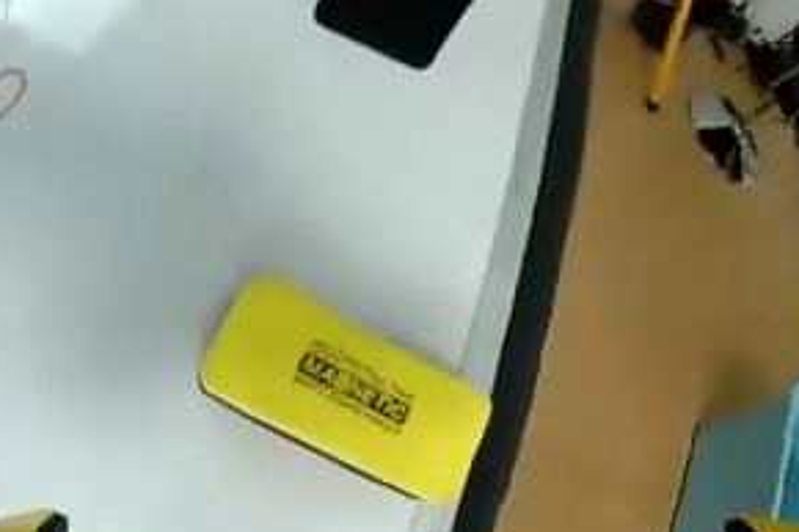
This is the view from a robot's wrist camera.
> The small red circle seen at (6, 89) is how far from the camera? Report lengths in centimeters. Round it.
I'd estimate 22 centimeters.
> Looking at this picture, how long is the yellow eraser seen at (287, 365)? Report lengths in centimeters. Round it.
Maybe 11 centimeters.
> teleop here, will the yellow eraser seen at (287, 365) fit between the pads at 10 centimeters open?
Yes
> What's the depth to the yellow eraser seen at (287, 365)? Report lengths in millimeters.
That's 206 millimeters.
